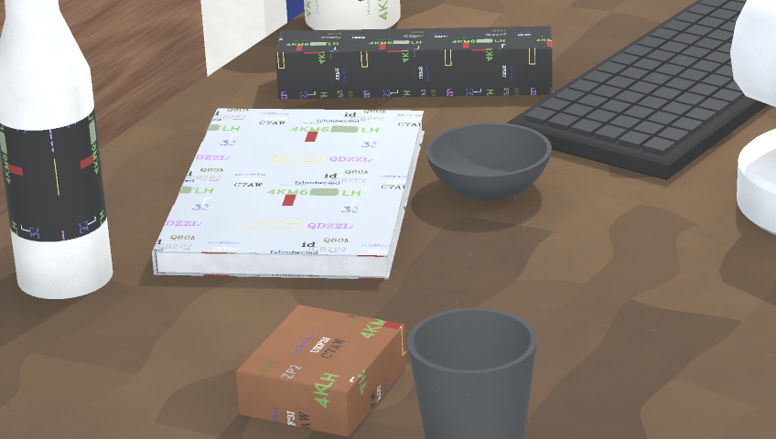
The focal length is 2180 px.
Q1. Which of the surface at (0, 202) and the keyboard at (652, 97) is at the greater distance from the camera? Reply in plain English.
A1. The surface at (0, 202), I'd say.

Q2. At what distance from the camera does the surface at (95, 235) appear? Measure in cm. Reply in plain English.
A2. Looks like 135 centimetres.

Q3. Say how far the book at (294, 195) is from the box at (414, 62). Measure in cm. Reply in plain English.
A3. Around 21 centimetres.

